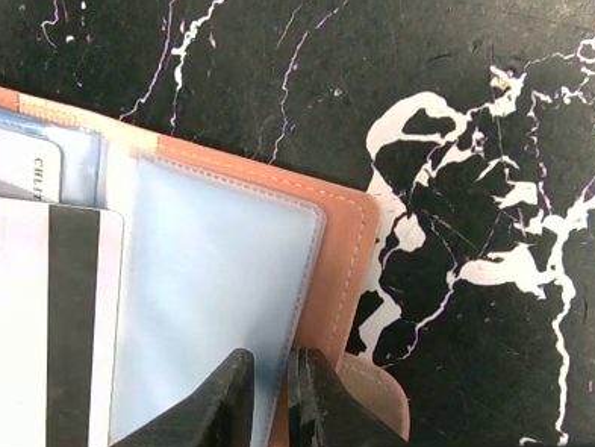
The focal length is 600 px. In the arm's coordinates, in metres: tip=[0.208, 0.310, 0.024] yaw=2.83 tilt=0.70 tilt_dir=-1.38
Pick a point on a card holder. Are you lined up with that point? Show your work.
Card holder: pixel (350, 211)
Going straight down, the gripper lands at: (279, 350)
Offset right in the picture: about 0.017 m
Offset up in the picture: about 0.037 m
Picture right, in the arm's axes = (cos(yaw), sin(yaw)) = (cos(2.83), sin(2.83)) = (-0.952, 0.307)
Picture up, in the arm's axes = (-sin(yaw), cos(yaw)) = (-0.307, -0.952)
Move = offset right * picture right + offset up * picture up = 0.017 * (-0.952, 0.307) + 0.037 * (-0.307, -0.952) = (-0.028, -0.030) m
Target = tip + move = (0.208, 0.310) + (-0.028, -0.030) = (0.180, 0.280) m
Distance to move = sqrt((-0.028)^2 + (-0.030)^2) = 0.041 m
Lined up (within 0.02 m)? 0.041 >= 0.02, so no
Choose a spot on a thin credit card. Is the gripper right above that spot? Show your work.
Thin credit card: pixel (14, 373)
Going straight down, the gripper lands at: (279, 350)
Offset right in the picture: about -0.080 m
Offset up in the picture: about -0.014 m
Picture right, in the arm's axes = (cos(yaw), sin(yaw)) = (cos(2.83), sin(2.83)) = (-0.952, 0.307)
Picture up, in the arm's axes = (-sin(yaw), cos(yaw)) = (-0.307, -0.952)
Move = offset right * picture right + offset up * picture up = -0.080 * (-0.952, 0.307) + (-0.014) * (-0.307, -0.952) = (0.080, -0.011) m
Target = tip + move = (0.208, 0.310) + (0.080, -0.011) = (0.288, 0.299) m
Distance to move = sqrt(0.080^2 + (-0.011)^2) = 0.081 m
Lined up (within 0.02 m)? 0.081 >= 0.02, so no
